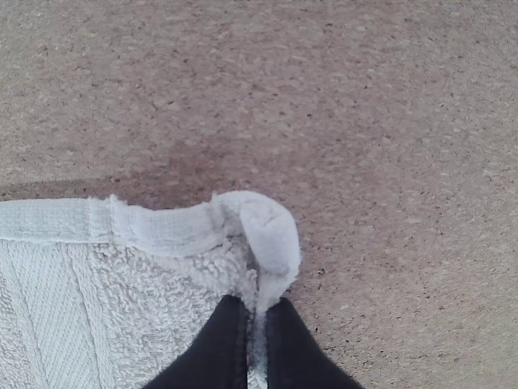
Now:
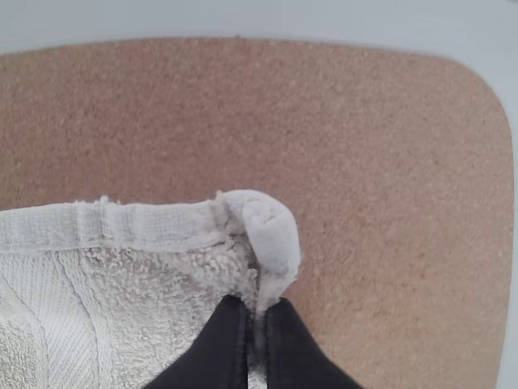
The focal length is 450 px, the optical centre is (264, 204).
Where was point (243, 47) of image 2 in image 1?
out of view
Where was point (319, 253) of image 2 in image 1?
[308, 319]
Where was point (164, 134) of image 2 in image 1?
[20, 111]
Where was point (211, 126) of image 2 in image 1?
[97, 87]
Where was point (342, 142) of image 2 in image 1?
[362, 110]
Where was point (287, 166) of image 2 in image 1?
[248, 162]
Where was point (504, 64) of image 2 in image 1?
out of view
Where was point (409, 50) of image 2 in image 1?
out of view
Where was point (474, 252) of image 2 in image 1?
out of view
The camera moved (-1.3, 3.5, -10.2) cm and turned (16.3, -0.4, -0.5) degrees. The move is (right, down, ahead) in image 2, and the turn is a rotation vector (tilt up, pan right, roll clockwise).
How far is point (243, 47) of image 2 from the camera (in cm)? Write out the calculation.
Match in image 1: out of view, so can't triangulate
Depth ≈ 20.1 cm
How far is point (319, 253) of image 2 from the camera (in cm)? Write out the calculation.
Match in image 1: (308, 319)
Lens distortion: small
With the camera's turn undone = (308, 319) rotated by (-16.3, 0.4, 0.5) degrees = (315, 471)
Parallax in y = 471 − 253 = 218 px
Pixels from centre = 471 − 204 = 267 px
Depth = (focal length × move down − pixels from centre × move ahead) / parallax = (450 × 3.5 − 267 × (-10.2)) / 218 = (1575 − (-2723.4)) / 218 = 4298.4 / 218 = 19.7 cm
